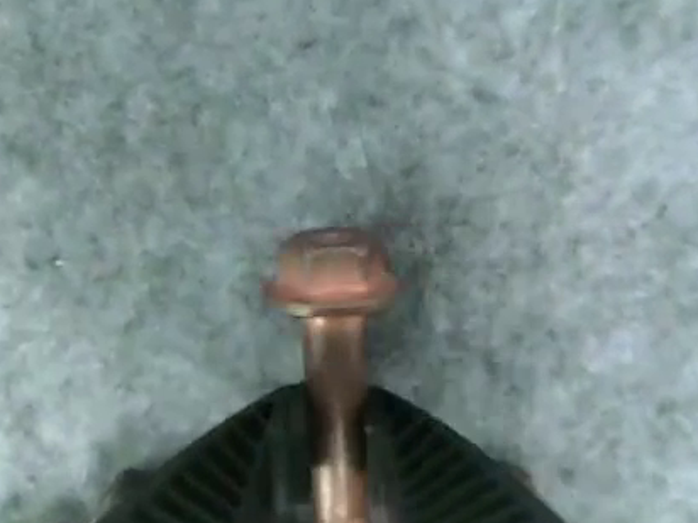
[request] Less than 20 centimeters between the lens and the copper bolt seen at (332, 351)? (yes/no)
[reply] Yes.
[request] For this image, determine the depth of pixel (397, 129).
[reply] 12 centimeters.
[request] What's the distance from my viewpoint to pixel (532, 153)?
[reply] 12 centimeters.
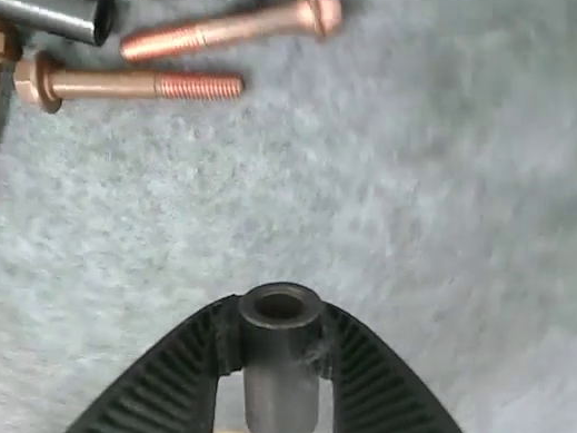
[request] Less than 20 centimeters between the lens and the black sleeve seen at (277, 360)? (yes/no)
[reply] Yes.
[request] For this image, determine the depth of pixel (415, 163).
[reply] 19 centimeters.
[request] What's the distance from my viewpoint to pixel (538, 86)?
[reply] 18 centimeters.
